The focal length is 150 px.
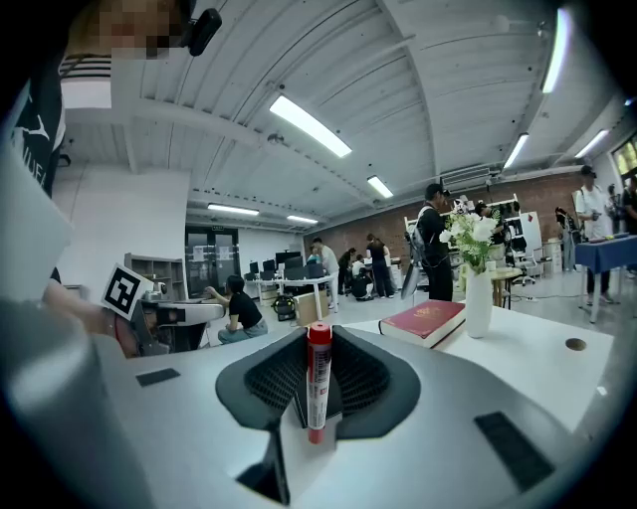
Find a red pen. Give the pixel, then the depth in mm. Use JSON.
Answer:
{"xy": [317, 380], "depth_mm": 91}

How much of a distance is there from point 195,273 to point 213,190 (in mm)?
2735

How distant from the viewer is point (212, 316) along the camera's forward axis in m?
0.20

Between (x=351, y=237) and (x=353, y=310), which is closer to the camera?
(x=353, y=310)

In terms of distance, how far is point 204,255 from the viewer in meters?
4.07

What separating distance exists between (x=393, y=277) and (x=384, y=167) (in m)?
2.66

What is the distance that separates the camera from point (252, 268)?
4538mm

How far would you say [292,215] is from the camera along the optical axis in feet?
14.64

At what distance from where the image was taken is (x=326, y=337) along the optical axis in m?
0.09

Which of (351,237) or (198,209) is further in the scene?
(351,237)

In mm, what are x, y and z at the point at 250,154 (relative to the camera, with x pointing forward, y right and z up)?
(2058, -1126, 1610)

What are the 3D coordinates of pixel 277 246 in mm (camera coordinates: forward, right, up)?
(5049, -1459, 254)

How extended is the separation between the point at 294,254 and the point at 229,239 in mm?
2286

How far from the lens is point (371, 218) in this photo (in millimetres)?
4720

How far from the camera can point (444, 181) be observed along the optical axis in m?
2.96

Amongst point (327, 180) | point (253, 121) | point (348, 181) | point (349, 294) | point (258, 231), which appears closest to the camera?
point (253, 121)

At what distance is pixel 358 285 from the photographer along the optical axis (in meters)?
3.46

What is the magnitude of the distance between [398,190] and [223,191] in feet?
14.87
